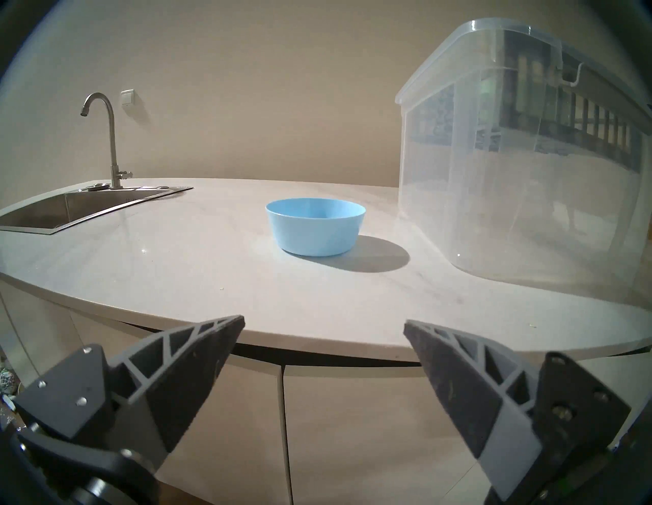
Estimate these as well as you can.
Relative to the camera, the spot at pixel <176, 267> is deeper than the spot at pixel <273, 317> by 6.5 cm.
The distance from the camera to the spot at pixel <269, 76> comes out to 98.5 cm.
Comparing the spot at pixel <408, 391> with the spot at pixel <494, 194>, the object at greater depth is the spot at pixel <494, 194>.
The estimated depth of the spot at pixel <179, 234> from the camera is 32.8 cm.
